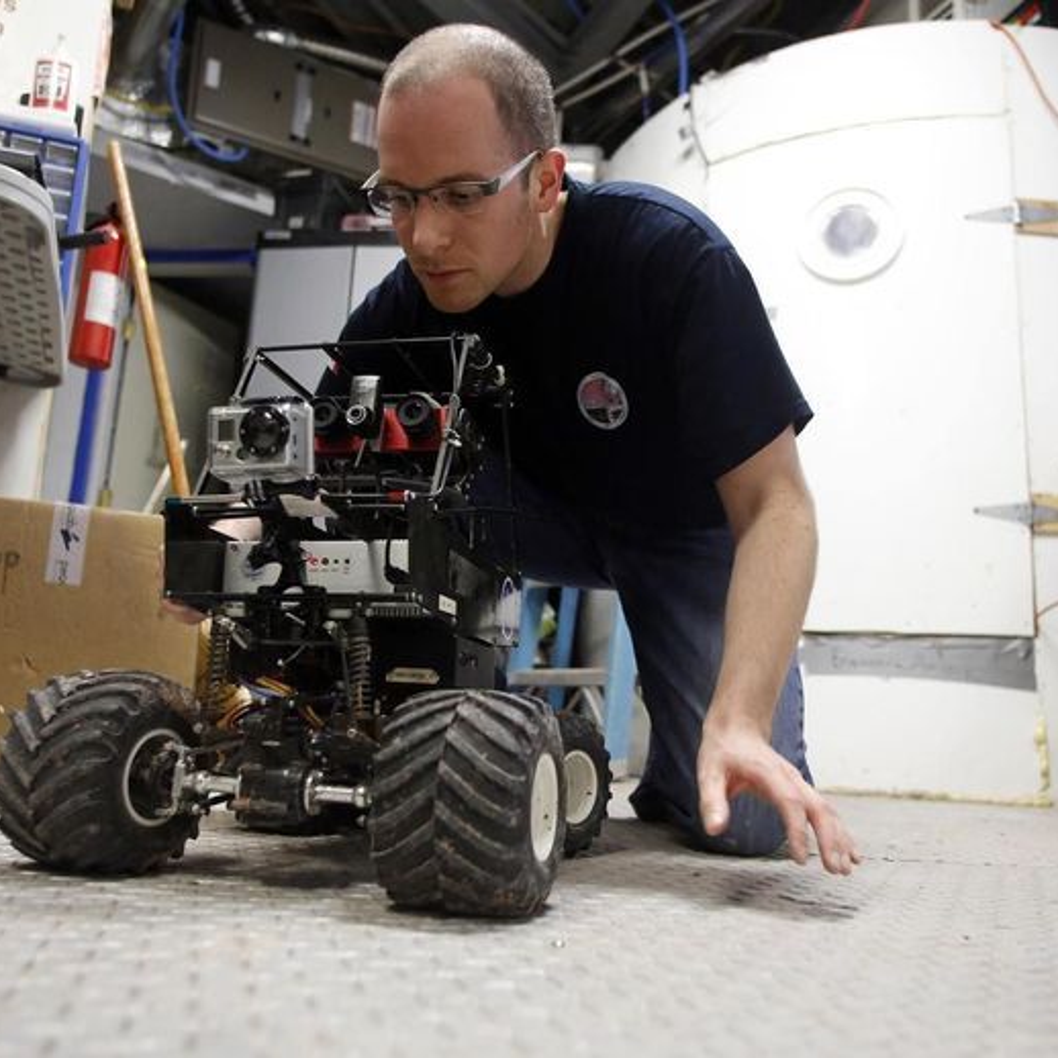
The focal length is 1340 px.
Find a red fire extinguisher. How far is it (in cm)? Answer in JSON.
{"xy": [99, 299], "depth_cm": 294.4}
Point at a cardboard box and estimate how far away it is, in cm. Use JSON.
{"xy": [31, 619], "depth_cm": 242.8}
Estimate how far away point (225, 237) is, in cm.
469.2
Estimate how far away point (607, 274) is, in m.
2.004
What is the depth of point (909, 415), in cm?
337.8
